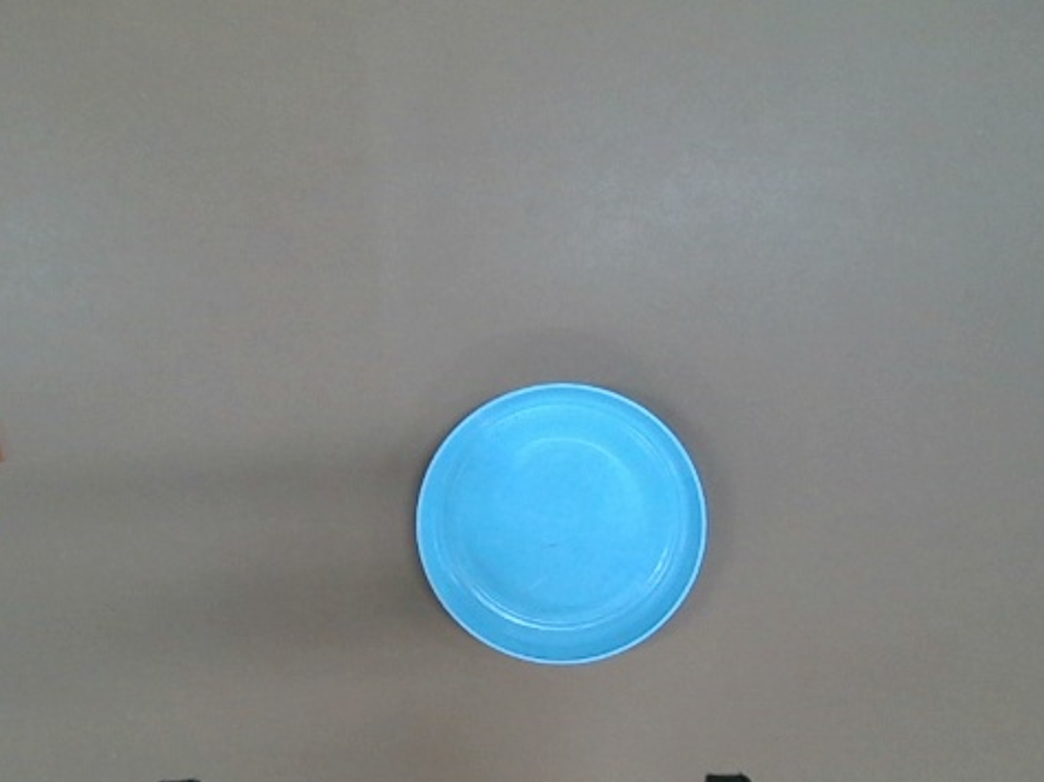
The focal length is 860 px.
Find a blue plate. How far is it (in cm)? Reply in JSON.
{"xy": [560, 509], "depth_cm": 59.9}
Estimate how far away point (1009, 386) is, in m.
0.573
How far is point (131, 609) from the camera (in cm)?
63.3
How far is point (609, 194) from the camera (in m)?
0.561
